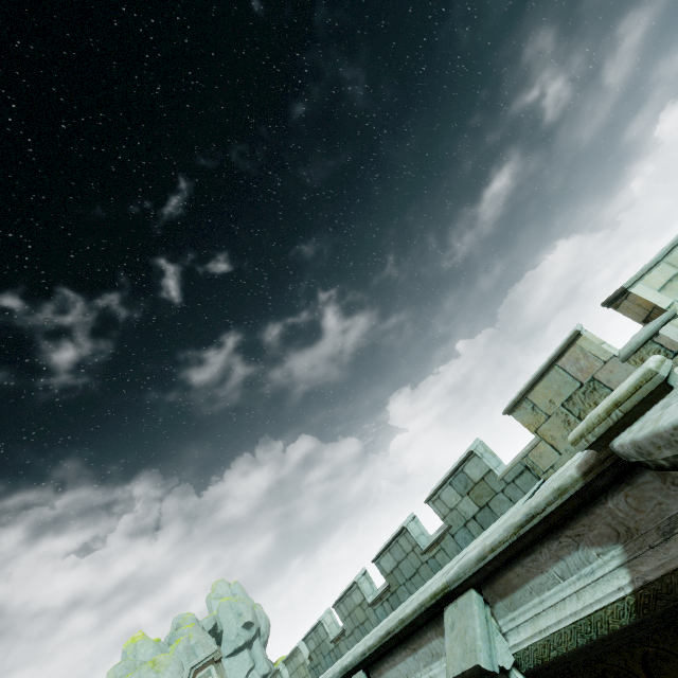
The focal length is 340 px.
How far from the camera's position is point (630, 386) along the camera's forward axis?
2.92m

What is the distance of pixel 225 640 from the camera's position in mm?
39062

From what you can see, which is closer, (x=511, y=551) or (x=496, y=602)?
(x=511, y=551)

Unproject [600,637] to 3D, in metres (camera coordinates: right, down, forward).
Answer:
(2.54, 2.90, 3.30)

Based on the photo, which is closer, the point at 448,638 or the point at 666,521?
the point at 666,521

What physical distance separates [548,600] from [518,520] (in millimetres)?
922

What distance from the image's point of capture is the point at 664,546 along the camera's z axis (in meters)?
2.99

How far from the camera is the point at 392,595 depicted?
34.9 ft

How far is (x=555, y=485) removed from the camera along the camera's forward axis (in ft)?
11.6

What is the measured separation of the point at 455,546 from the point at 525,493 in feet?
8.85

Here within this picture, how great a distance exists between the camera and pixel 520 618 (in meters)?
4.03

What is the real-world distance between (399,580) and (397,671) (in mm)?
5082

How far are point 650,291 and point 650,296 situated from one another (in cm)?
11

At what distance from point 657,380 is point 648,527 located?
4.73 ft

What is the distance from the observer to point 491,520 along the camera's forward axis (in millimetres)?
8023

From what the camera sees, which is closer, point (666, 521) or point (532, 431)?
point (666, 521)

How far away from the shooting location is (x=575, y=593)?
11.6 ft

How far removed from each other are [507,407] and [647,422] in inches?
206

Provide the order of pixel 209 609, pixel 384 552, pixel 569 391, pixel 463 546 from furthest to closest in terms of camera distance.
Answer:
pixel 209 609
pixel 384 552
pixel 463 546
pixel 569 391

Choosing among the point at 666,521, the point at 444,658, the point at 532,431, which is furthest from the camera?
the point at 532,431

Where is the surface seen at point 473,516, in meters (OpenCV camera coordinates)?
(3.31, 4.38, 8.37)

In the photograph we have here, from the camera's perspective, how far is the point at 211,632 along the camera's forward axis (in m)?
38.3

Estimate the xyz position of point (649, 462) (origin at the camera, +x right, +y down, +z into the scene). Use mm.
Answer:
(2443, 970, 2664)
